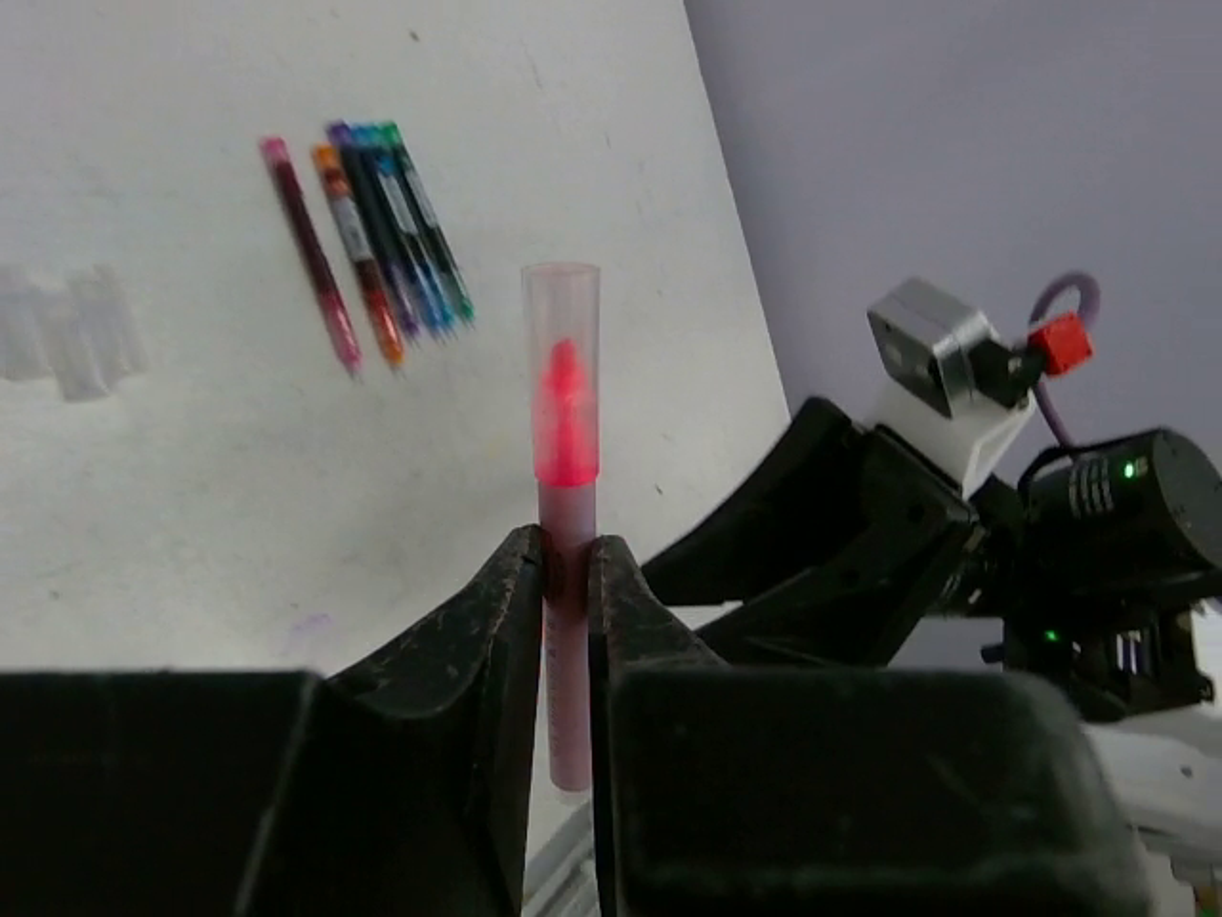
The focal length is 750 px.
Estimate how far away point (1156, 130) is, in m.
0.60
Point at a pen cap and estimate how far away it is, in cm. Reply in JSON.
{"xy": [562, 291], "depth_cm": 13.2}
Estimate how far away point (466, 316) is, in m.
0.45
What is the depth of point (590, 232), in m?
0.56
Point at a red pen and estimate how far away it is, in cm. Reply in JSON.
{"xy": [273, 148], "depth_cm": 35.7}
